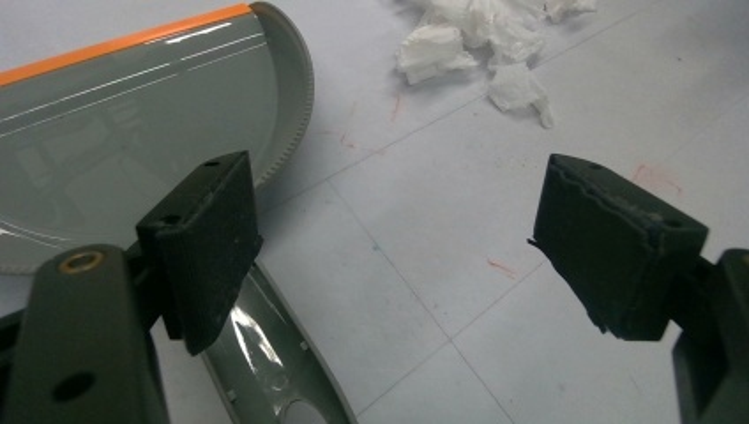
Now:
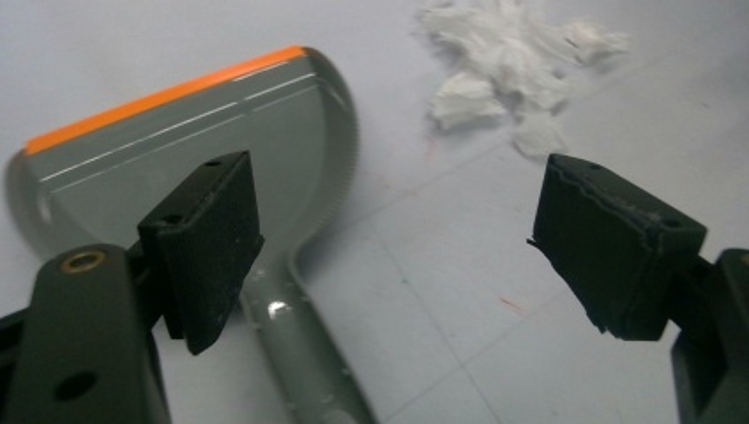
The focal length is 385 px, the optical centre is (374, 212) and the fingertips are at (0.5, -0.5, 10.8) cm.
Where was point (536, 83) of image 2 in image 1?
[508, 34]
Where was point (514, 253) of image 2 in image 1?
[499, 211]
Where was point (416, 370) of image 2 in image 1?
[395, 349]
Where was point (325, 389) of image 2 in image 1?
[279, 374]
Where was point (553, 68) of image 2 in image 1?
[523, 20]
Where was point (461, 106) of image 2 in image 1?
[429, 55]
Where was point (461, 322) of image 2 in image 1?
[446, 290]
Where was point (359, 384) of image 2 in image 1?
[327, 371]
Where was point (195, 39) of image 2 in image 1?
out of view
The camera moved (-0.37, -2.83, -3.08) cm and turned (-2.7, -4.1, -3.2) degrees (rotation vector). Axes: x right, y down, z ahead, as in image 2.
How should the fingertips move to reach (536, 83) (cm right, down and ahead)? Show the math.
In image 1: (508, 34)
Lens distortion: small
With the camera's turn undone = (508, 34) rotated by (2.7, 4.1, 3.2) degrees = (554, 15)
Disparity in y = 15 − 83 = -68 px
Pixels from centre = 15 − 212 = -197 px
Depth = (focal length × move down − pixels from centre × move ahead) ÷ disparity = (385 × (-2.83) − (-197) × (-3.08)) ÷ (-68) = (-1089.55 − 606.76) ÷ (-68) = -1696.31 ÷ (-68) = 24.9 cm
Right of the camera = (x − centre x) × depth ÷ focal length = (536 − 374) × 24.9 ÷ 385 = 10.5 cm
Down from the camera = (y − centre y) × depth ÷ focal length = (83 − 212) × 24.9 ÷ 385 = -8.3 cm
From the fingertips = (right, down, depth) − fingertips = (10.5, -8.3, 24.9) − (0.5, -0.5, 10.8) = (10.0, -7.8, 14.1) cm
If I closed now, would that point be between the fingertips? no
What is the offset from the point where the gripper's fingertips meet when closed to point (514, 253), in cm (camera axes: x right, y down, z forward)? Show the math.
In image 1: (499, 211)
Lens distortion: small
With the camera's turn undone = (499, 211) rotated by (2.7, 4.1, 3.2) degrees = (531, 201)
Disparity in y = 201 − 253 = -52 px
Pixels from centre = 201 − 212 = -11 px
Depth = (focal length × move down − pixels from centre × move ahead) ÷ disparity = (385 × (-2.83) − (-11) × (-3.08)) ÷ (-52) = (-1089.55 − 33.88) ÷ (-52) = -1123.43 ÷ (-52) = 21.6 cm
Right of the camera = (x − centre x) × depth ÷ focal length = (514 − 374) × 21.6 ÷ 385 = 7.9 cm
Down from the camera = (y − centre y) × depth ÷ focal length = (253 − 212) × 21.6 ÷ 385 = 2.3 cm
From the fingertips = (right, down, depth) − fingertips = (7.9, 2.3, 21.6) − (0.5, -0.5, 10.8) = (7.4, 2.8, 10.8) cm
If I closed now, would that point be between the fingertips? no
